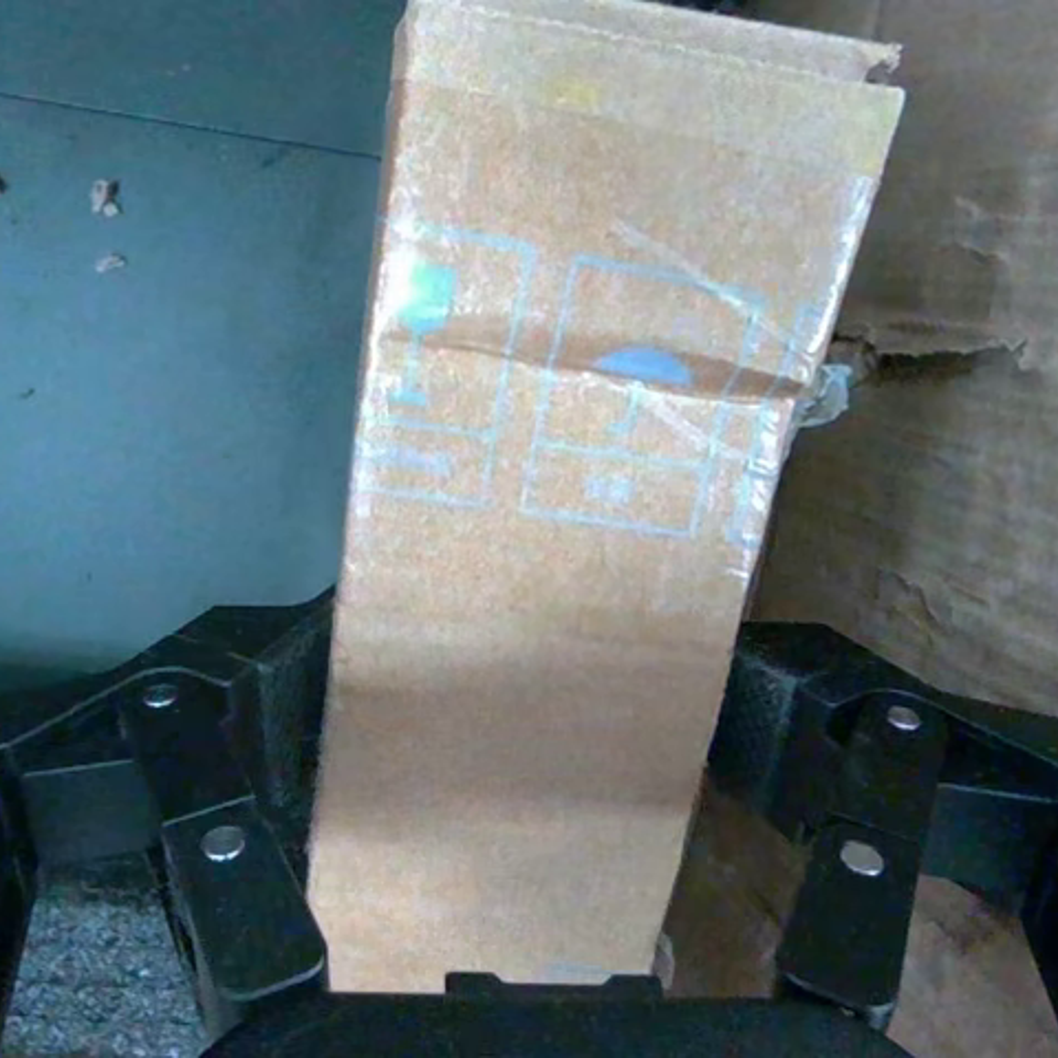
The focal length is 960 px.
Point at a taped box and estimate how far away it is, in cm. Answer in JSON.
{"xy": [633, 153], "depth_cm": 10.8}
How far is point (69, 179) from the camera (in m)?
0.29
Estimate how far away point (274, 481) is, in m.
0.33
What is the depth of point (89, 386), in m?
0.31
